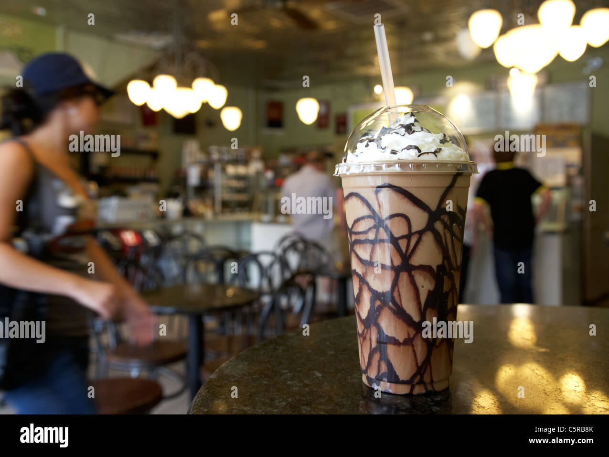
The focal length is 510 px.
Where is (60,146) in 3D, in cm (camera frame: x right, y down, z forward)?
(-77, -26, 162)

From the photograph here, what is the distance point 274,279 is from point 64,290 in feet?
15.2

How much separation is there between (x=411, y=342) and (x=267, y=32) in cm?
727

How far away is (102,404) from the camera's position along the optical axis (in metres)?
2.01

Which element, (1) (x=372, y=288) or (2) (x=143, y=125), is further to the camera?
(2) (x=143, y=125)

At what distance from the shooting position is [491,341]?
1061 millimetres

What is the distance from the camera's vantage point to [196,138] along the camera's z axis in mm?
10486

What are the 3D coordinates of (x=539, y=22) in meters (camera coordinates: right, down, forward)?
(1.90, -1.67, 4.14)

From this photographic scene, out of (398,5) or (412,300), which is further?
(398,5)

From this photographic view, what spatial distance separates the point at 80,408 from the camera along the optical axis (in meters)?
1.49

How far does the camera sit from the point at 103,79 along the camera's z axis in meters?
7.74

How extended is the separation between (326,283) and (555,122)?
5571 mm

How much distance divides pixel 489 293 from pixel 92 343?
13.1 feet

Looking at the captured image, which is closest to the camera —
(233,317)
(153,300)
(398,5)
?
(153,300)

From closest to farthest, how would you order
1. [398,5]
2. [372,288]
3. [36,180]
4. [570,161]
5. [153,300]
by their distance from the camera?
1. [372,288]
2. [36,180]
3. [153,300]
4. [398,5]
5. [570,161]

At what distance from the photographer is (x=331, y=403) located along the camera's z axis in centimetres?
74

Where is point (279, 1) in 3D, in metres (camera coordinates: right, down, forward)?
(-0.28, -2.47, 5.57)

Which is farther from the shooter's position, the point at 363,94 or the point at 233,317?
the point at 363,94

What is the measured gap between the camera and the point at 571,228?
19.9 feet

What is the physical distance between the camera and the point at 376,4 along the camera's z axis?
241 inches

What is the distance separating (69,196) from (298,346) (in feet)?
3.15

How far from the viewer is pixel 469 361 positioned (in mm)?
930

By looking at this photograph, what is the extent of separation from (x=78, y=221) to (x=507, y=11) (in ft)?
19.8
